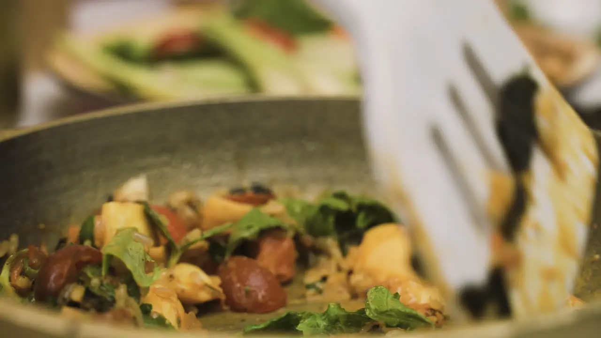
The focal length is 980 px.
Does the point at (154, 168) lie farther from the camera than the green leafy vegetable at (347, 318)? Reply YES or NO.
YES
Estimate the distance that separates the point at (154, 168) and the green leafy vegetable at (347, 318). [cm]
14.4 cm
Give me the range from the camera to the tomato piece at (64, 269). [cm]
33.6 cm
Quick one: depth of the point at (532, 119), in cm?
33.3 cm
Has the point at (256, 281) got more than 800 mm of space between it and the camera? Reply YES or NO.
NO
